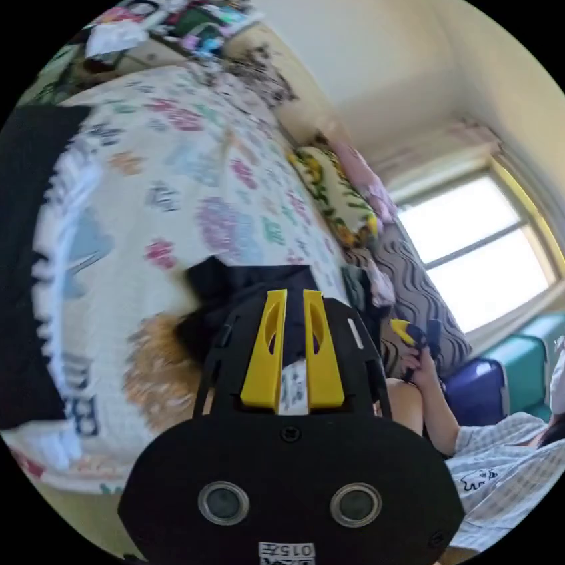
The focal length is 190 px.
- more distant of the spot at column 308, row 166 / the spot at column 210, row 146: the spot at column 308, row 166
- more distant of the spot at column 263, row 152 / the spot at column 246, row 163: the spot at column 263, row 152
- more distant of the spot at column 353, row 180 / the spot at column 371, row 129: the spot at column 371, row 129
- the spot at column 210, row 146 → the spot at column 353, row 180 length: 106 centimeters
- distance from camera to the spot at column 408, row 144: 133 centimeters
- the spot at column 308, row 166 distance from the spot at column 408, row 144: 128 centimeters
